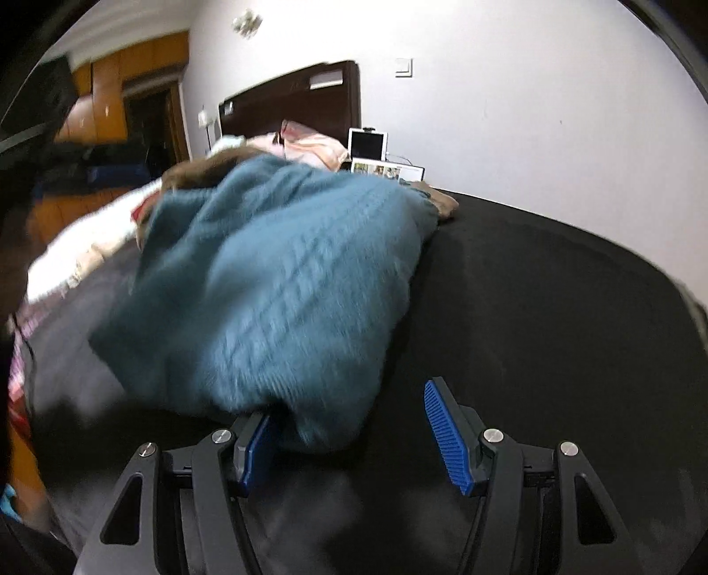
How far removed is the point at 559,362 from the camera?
0.183m

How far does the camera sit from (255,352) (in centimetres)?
11.0

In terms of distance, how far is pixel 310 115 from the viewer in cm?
120.9

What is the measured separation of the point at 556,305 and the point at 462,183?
2.972ft

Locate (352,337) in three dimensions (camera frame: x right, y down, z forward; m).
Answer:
(-0.003, 0.013, 0.129)

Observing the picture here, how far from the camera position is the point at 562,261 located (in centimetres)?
29.7

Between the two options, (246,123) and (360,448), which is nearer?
(360,448)

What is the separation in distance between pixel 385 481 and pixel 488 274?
0.767 feet

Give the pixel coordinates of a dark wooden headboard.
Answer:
(292,104)

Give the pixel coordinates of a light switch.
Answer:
(404, 67)

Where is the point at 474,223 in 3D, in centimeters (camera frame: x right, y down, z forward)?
(17.4, -13.0, 37.2)

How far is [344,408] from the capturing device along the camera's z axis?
11.7cm

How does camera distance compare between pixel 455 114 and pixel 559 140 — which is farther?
pixel 455 114

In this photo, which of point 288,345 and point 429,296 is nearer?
point 288,345

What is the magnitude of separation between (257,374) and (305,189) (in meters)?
0.195

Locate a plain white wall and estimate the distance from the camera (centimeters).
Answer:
(531, 111), 60.6 centimeters

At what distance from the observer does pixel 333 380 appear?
0.113m

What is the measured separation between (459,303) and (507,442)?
0.185 meters

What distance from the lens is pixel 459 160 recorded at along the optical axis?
0.914 m

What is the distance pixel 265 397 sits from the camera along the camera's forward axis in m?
0.099
